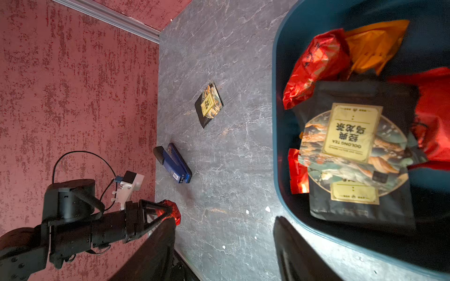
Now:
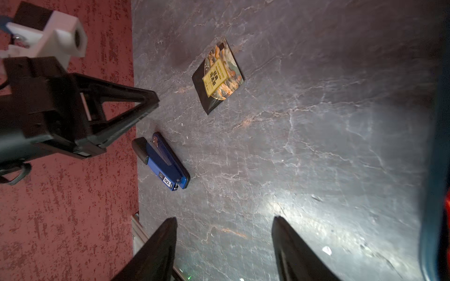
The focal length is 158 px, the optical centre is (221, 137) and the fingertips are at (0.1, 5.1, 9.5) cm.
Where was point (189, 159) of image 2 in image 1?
[192, 160]
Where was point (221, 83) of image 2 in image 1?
[210, 107]
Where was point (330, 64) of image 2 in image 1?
[262, 97]
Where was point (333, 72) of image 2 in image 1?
[264, 101]
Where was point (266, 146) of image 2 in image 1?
[235, 145]
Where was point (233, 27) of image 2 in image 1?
[217, 74]
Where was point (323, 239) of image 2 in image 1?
[265, 202]
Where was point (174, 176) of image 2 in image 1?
[181, 173]
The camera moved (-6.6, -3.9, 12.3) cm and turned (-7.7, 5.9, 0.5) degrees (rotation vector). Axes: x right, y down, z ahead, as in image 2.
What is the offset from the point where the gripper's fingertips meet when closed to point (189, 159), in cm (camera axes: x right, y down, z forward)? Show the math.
In image 1: (192, 160)
Lens distortion: small
Corrected for the turn = (192, 160) rotated by (7.7, -5.9, -0.5) degrees = (175, 139)
Disparity in y = 139 - 159 = -20 px
Pixels from centre = 139 - 137 = 2 px
Depth = (focal length × move down - pixels from centre × move ahead) / disparity = (158 × (-3.9) - 2 × 12.3) / (-20) = (-616.2 - 24.6) / (-20) = -640.8 / (-20) = 32.0 cm
Right of the camera ≈ -6.5 cm
Down from the camera ≈ 4.1 cm
Offset = (right, down, depth) - fingertips = (-6.5, 4.1, 32.0) - (0.1, 5.1, 9.5) = (-6.6, -1.0, 22.5) cm
Is that point where the fingertips would close? no
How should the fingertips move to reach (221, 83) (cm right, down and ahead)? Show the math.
In image 1: (210, 107)
Lens distortion: small
Corrected for the turn = (210, 107) rotated by (7.7, -5.9, -0.5) degrees = (192, 84)
Disparity in x = 192 - 221 = -29 px
Pixels from centre = 192 - 221 = -29 px
Depth = (focal length × move right - pixels from centre × move ahead) / disparity = (158 × (-6.6) - (-29) × 12.3) / (-29) = (-1042.8 - (-356.7)) / (-29) = -686.1 / (-29) = 23.7 cm
Right of the camera ≈ -0.1 cm
Down from the camera ≈ -7.5 cm
Offset = (right, down, depth) - fingertips = (-0.1, -7.5, 23.7) - (0.1, 5.1, 9.5) = (-0.2, -12.6, 14.2) cm
Is that point where the fingertips would close? no
